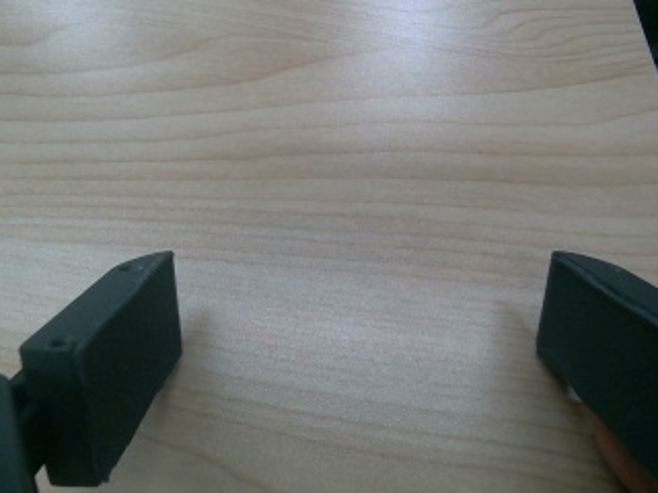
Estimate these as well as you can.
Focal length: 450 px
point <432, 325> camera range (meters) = 0.106
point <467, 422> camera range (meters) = 0.096
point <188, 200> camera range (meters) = 0.121
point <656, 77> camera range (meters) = 0.145
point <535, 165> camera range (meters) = 0.128
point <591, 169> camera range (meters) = 0.127
